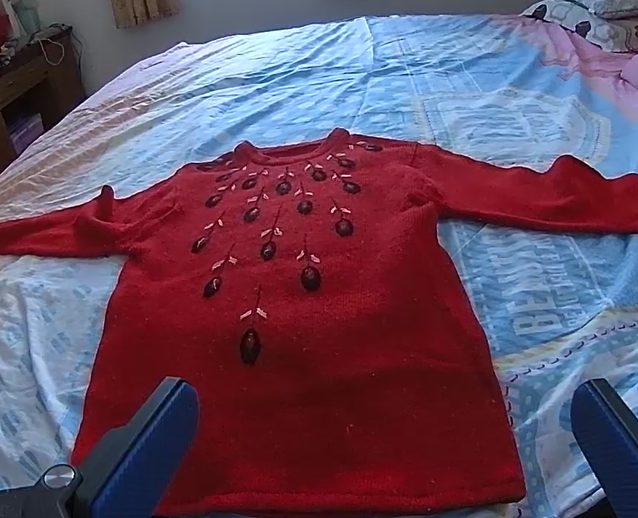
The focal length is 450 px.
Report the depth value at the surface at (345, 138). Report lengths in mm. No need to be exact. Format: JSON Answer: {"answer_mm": 632}
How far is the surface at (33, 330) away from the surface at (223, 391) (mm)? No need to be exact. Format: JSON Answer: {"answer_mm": 260}
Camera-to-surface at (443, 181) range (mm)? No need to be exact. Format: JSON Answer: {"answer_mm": 505}
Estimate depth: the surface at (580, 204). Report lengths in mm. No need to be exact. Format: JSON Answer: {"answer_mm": 425}
